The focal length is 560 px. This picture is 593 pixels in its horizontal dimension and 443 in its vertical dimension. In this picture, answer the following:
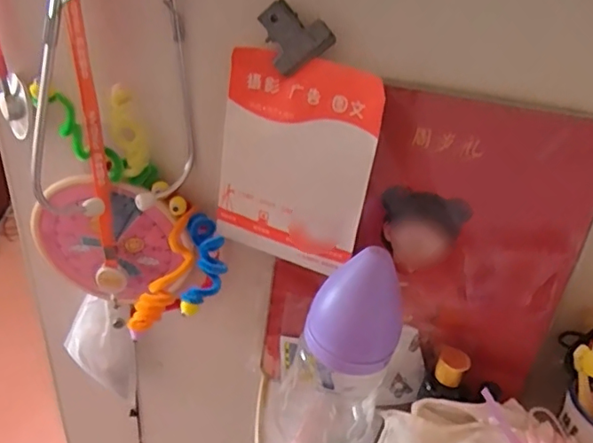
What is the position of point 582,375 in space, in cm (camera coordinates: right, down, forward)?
(18.4, 9.9, 36.0)

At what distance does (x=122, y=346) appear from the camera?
1.624 feet

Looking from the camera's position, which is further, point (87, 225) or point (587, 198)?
point (87, 225)

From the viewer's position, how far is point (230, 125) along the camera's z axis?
37.5 cm

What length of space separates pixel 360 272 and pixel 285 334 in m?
0.119

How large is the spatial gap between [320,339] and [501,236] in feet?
0.448

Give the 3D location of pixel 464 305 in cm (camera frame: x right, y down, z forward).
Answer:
(11.8, 5.9, 39.1)

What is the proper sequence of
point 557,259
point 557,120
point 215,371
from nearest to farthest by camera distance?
1. point 557,120
2. point 557,259
3. point 215,371

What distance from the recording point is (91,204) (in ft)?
1.214

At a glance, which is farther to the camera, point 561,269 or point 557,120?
point 561,269

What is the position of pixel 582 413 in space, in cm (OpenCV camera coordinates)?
(19.4, 13.0, 37.9)

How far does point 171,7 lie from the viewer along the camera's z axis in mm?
347

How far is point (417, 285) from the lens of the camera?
392 mm

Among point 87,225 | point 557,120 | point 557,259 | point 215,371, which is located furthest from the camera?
point 215,371

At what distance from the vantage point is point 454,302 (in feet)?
1.289

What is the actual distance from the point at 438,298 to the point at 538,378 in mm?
106

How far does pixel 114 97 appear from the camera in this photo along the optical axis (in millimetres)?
370

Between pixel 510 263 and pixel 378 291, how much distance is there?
103 millimetres

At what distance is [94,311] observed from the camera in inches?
19.52

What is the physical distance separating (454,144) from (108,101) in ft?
0.744

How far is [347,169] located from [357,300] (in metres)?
0.081

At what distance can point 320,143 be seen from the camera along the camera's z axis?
1.154 ft
